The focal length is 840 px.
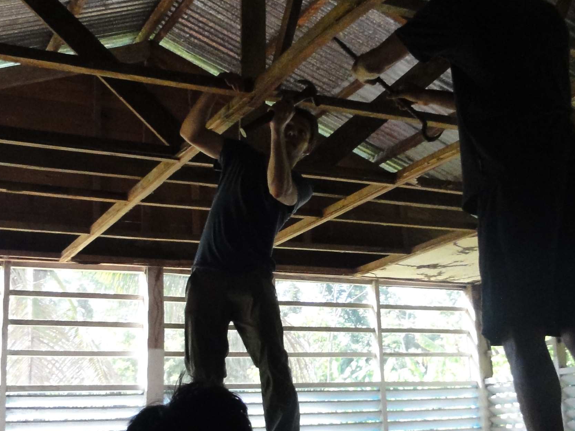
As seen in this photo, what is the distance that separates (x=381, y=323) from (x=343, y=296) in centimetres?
49

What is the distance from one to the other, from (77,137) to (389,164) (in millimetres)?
3447

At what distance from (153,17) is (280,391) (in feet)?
13.7

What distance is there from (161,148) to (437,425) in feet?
16.2

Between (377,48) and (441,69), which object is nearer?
(377,48)

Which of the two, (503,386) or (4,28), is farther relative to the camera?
(503,386)

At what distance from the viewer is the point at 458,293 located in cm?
906

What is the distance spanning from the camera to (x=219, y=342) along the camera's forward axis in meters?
3.26

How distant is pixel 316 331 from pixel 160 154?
3.67 meters

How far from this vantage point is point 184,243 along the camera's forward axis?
7425 millimetres

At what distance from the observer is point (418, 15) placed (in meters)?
2.17

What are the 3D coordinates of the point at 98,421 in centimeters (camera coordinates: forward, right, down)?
(703, -158, 174)

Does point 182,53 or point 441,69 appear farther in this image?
point 182,53

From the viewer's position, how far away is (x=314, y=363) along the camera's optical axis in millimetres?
8066

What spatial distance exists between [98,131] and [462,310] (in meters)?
4.37

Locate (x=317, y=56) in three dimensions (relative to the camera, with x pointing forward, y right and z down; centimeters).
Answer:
(650, 23, -122)

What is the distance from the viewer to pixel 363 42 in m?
6.15

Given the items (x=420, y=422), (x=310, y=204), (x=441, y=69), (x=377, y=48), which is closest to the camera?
(x=377, y=48)

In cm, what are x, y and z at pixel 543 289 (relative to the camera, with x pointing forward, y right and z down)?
(192, 59, 17)

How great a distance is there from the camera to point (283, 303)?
26.4 ft

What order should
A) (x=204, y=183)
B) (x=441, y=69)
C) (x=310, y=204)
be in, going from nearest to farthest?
(x=441, y=69) → (x=204, y=183) → (x=310, y=204)

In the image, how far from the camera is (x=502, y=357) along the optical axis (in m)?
8.93

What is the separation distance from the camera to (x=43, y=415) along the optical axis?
6840mm
